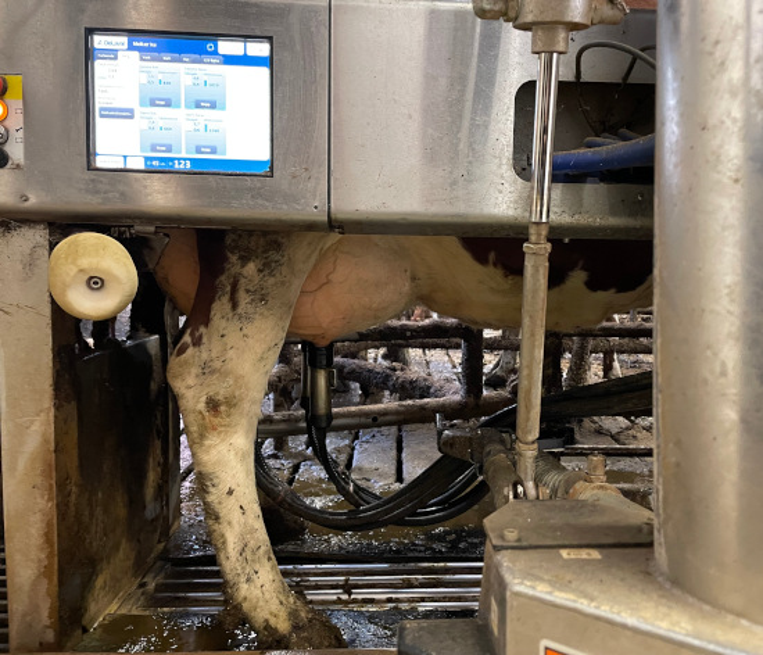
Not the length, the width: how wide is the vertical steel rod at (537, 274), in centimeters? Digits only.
3.1

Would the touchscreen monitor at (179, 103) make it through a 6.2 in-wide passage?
no

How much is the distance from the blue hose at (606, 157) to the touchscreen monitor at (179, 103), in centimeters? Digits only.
70.8

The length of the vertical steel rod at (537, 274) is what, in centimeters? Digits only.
66.7

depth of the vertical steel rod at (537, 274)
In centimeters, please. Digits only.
169.9

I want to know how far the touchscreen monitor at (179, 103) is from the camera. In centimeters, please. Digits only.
189.9

